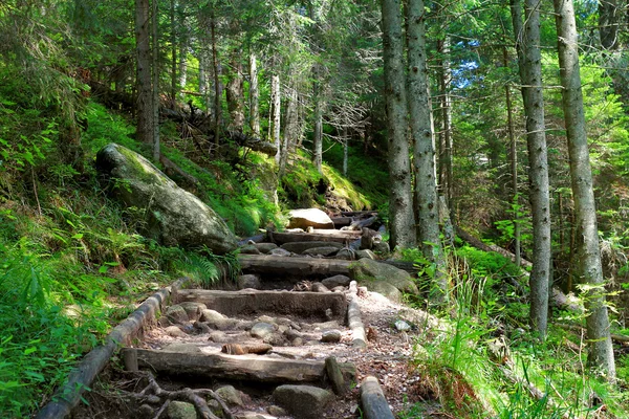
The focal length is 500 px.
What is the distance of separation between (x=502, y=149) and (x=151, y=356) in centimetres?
1692

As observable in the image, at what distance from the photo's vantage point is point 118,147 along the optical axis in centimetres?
667

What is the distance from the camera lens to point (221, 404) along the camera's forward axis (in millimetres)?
3123

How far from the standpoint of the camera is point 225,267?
7141 millimetres

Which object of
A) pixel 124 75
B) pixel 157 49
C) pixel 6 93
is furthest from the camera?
pixel 124 75

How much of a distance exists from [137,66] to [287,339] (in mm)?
7207

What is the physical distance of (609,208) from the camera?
14.6m

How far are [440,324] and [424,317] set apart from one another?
0.87m

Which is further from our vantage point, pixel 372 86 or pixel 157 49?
pixel 372 86

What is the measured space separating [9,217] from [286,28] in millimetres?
9254

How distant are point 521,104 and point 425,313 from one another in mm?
11750

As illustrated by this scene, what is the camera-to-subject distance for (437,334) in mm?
3898

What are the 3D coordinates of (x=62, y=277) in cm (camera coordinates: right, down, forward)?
(-216, 58, 426)

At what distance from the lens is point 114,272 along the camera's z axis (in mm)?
5281

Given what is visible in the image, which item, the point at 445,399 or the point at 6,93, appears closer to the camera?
the point at 445,399

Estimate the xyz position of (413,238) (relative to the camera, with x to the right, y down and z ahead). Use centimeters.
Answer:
(185, 54, 927)

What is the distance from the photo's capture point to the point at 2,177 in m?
4.79

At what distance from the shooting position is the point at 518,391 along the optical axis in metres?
2.82

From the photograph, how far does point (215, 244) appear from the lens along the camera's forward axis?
23.0 ft

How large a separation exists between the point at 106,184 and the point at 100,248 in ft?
4.29

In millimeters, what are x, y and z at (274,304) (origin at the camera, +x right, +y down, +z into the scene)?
(-487, 1146, 5996)

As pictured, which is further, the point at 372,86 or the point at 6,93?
the point at 372,86

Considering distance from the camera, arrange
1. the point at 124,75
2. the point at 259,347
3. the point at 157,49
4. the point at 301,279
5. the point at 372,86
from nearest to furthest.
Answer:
the point at 259,347, the point at 301,279, the point at 157,49, the point at 124,75, the point at 372,86
